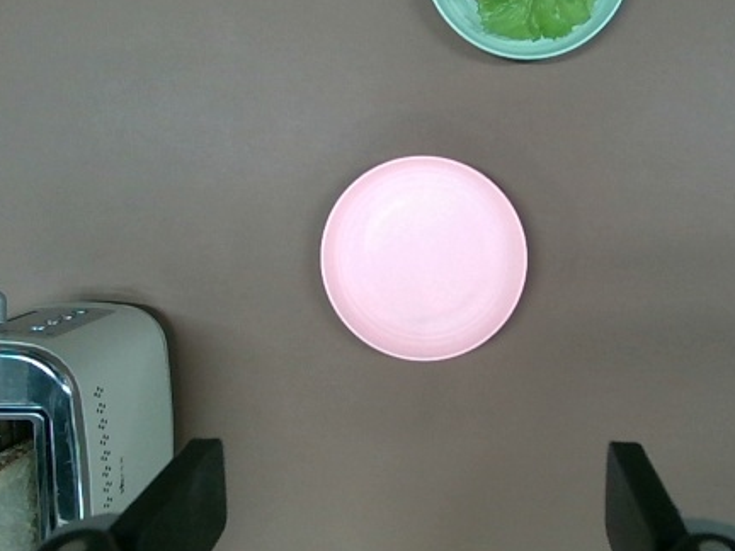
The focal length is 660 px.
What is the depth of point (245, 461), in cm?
65.9
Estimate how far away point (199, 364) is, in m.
0.650
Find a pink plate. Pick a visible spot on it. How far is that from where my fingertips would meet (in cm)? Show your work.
Where the fingertips would meet: at (414, 482), depth ≈ 16.4 cm
Pink plate: at (422, 238), depth ≈ 63.8 cm
Forward = object depth − fingertip depth = 63.8 − 16.4 = 47.4 cm
Right of the fingertips ≈ -2.2 cm
Down from the fingertips ≈ -5.7 cm
Distance = √(forward² + right² + down²) = √(47.4² + (-2.2)² + (-5.7)²) = 47.8 cm
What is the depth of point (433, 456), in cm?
66.1
